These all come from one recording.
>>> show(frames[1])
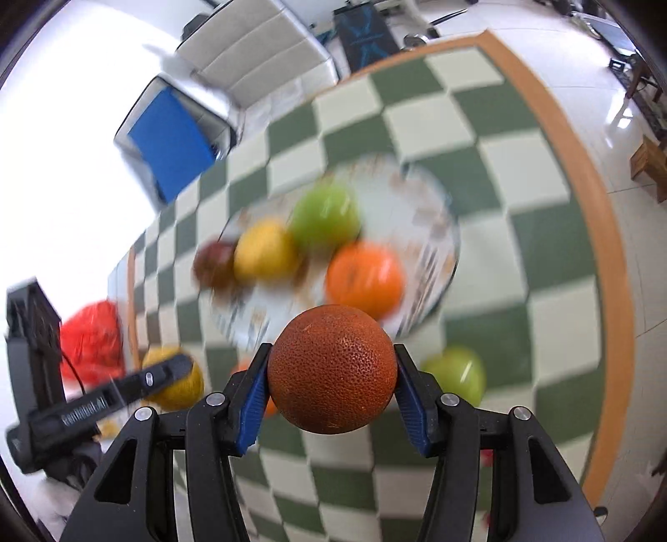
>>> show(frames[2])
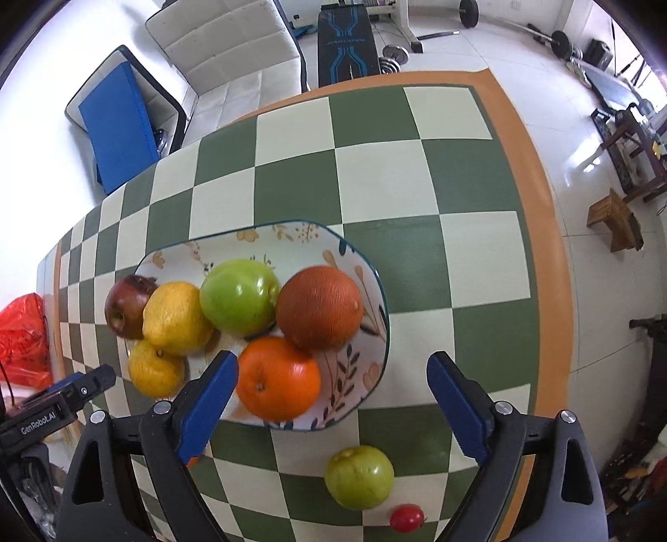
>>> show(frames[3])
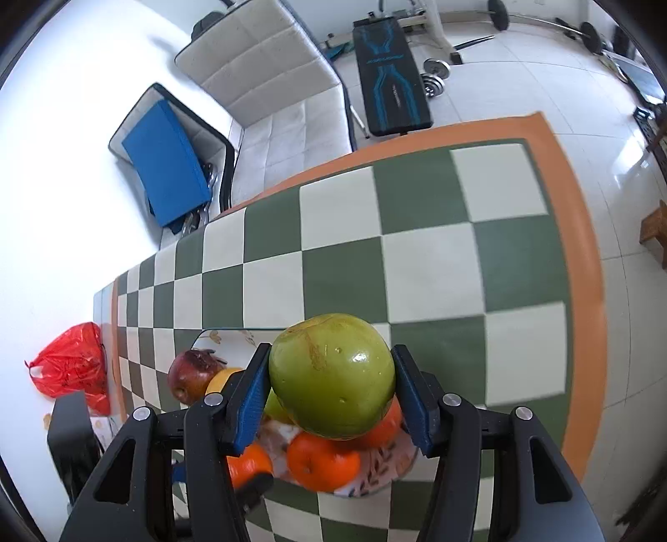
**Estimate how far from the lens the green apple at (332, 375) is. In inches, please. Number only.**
3.4

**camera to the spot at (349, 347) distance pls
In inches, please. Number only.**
3.5

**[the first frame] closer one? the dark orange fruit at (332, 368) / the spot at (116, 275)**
dark orange fruit at (332, 368)

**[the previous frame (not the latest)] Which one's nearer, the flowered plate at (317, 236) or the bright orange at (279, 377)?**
bright orange

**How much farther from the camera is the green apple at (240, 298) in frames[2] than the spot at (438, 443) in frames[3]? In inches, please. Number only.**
3.9

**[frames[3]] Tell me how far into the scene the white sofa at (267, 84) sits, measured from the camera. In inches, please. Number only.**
24.6

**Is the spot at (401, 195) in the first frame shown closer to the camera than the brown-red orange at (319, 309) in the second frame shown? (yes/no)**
no

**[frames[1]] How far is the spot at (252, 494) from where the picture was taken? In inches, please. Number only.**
11.1

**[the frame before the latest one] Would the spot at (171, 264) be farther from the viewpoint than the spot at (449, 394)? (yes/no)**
yes

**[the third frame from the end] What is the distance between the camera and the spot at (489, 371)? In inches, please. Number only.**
6.8

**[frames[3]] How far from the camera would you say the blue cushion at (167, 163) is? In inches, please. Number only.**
27.3

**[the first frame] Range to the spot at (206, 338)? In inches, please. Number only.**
13.0

